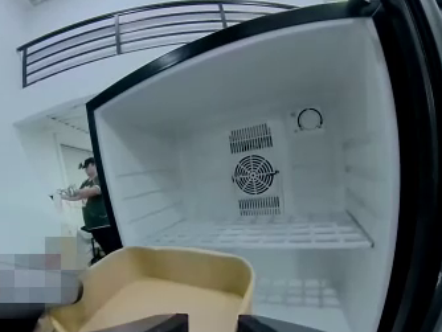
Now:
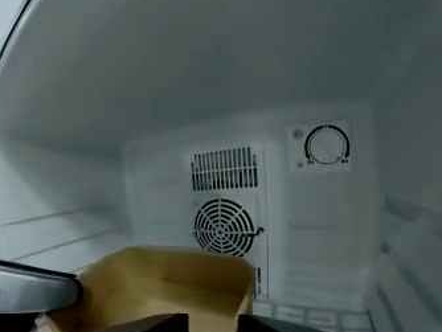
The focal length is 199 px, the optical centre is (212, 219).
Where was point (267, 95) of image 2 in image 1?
[276, 94]
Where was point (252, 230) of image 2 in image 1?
[272, 171]
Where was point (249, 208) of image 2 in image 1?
[269, 159]
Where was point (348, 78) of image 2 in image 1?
[317, 84]
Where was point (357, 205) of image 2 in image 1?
[330, 150]
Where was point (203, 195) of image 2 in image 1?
[239, 154]
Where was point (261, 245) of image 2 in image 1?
[278, 180]
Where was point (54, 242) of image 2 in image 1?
[141, 191]
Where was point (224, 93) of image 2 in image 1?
[254, 94]
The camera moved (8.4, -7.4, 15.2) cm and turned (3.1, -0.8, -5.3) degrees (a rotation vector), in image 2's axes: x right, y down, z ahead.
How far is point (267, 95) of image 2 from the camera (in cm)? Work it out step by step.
In image 1: (276, 94)
Lens distortion: too large to triangulate
Depth: about 17.1 cm
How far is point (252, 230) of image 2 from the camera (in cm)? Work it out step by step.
In image 1: (272, 171)
Lens distortion: small
With the camera's turn undone = (272, 171) rotated by (-3.1, 0.8, 5.3) degrees = (278, 188)
Disparity in y = 188 - 230 = -42 px
Pixels from centre = 188 - 219 = -31 px
Depth = (focal length * move down - pixels from centre * move ahead) / disparity = (199 * (-7.4) - (-31) * 15.2) / (-42) = (-1472.6 - (-471.2)) / (-42) = -1001.4 / (-42) = 23.8 cm
